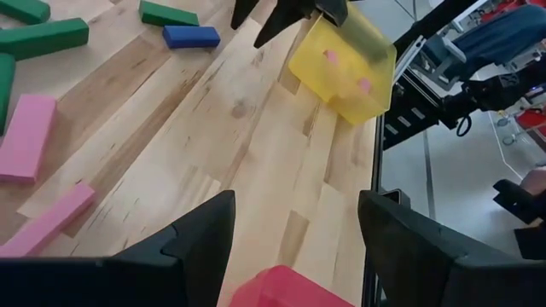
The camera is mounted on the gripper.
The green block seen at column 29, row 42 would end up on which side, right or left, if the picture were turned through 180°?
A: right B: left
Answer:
A
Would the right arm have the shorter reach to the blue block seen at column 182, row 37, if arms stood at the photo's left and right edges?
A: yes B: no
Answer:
B
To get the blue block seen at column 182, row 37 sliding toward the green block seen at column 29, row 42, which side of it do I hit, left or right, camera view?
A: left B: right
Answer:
B
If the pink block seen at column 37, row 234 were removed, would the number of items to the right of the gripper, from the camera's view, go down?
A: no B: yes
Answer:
A
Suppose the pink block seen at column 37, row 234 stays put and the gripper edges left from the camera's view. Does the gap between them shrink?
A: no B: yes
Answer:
B
